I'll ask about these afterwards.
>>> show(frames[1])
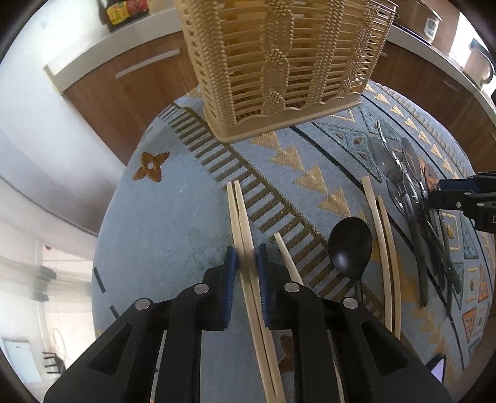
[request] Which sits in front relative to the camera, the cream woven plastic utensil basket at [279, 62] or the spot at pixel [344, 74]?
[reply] the cream woven plastic utensil basket at [279, 62]
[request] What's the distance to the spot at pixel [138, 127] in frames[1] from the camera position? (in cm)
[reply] about 39.7 cm
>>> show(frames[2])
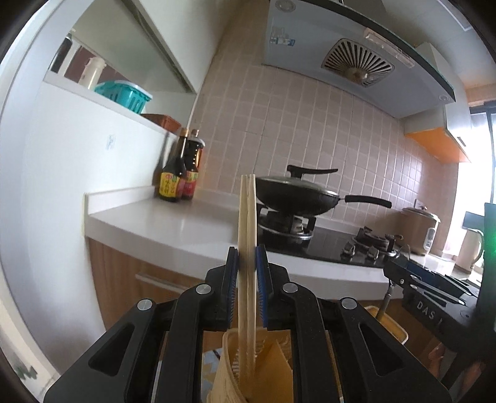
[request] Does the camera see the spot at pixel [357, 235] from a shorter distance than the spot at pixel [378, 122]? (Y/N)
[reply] Y
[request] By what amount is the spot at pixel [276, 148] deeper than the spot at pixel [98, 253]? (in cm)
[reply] about 54.4 cm
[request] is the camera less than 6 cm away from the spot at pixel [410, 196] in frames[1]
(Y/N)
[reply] N
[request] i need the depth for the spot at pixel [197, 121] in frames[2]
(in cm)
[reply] about 84.5 cm
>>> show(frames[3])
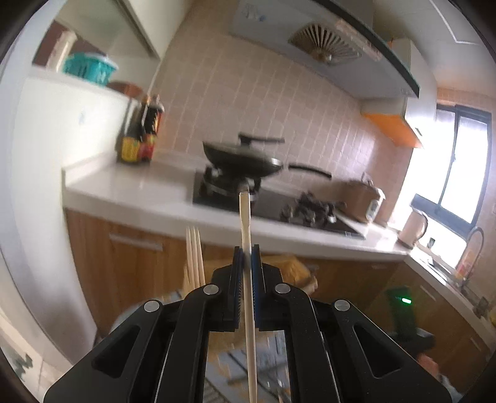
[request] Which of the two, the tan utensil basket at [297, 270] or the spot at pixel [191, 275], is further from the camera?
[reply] the tan utensil basket at [297, 270]
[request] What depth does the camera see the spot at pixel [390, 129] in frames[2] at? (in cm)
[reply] about 85.2 cm
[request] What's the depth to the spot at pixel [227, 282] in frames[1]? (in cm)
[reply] about 8.6 cm
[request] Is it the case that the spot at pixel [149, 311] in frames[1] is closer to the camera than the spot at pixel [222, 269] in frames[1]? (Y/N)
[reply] Y
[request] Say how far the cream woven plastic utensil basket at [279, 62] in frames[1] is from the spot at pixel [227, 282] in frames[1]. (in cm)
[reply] about 13.9 cm
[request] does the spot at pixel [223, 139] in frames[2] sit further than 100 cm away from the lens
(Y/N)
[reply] N
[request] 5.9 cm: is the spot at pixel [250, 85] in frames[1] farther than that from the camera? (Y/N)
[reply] Y
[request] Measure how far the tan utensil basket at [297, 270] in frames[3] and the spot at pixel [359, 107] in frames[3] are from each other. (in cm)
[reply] about 126.4 cm
